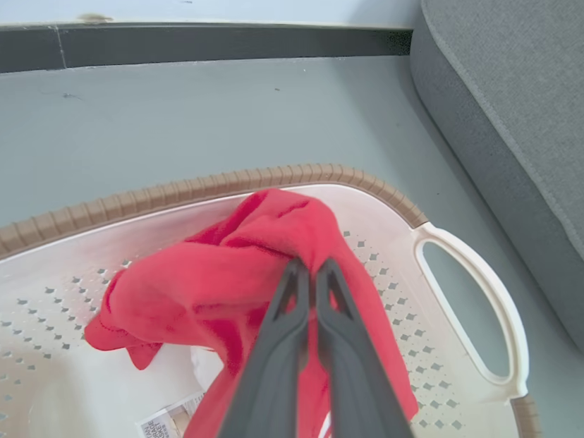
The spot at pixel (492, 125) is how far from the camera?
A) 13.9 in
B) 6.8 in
A
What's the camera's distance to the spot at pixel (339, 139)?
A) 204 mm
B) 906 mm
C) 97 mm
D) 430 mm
D
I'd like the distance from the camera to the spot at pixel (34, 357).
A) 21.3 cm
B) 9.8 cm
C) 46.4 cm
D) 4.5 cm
A
